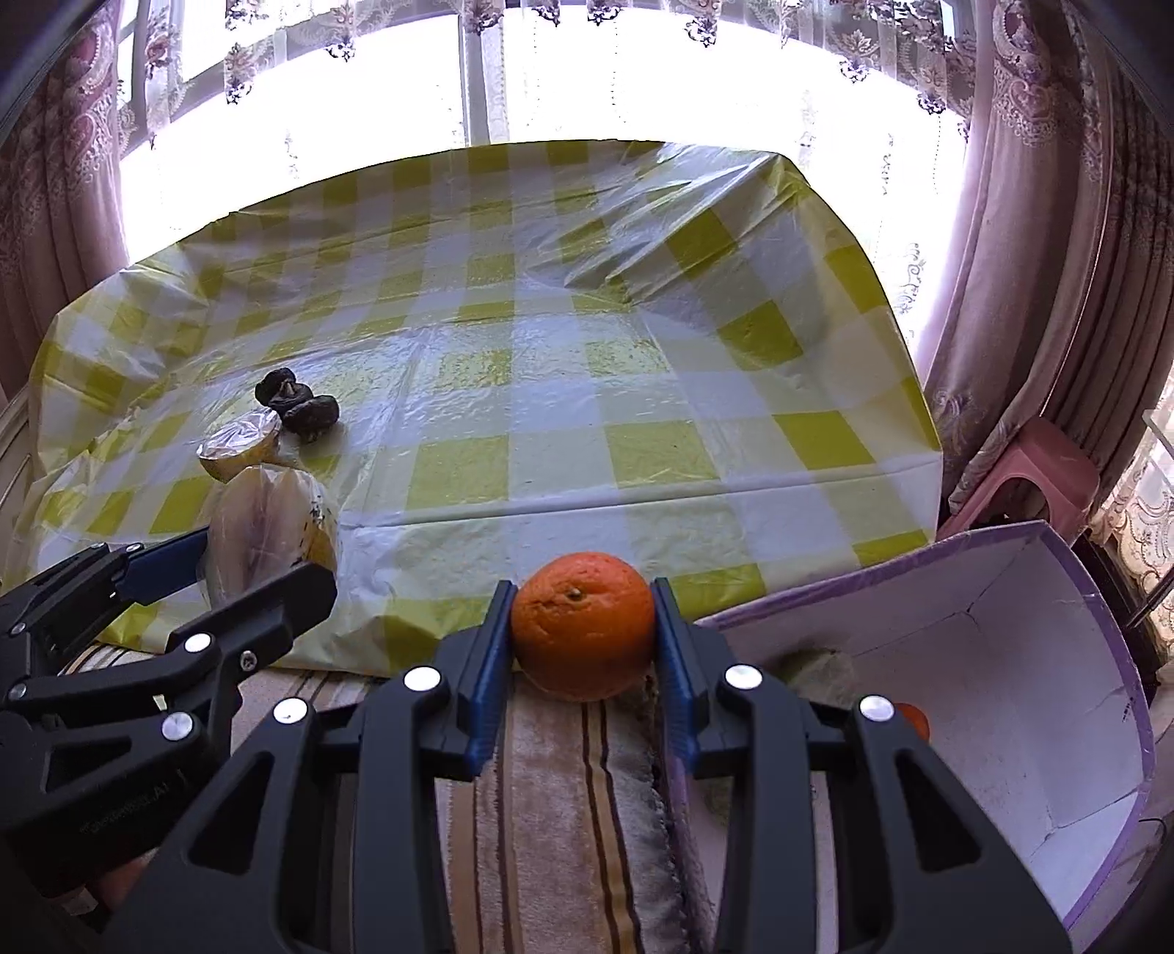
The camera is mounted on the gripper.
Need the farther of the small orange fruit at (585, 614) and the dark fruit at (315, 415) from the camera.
the dark fruit
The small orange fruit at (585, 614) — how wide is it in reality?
3.3 cm
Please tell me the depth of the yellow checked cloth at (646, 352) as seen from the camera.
34.2 cm
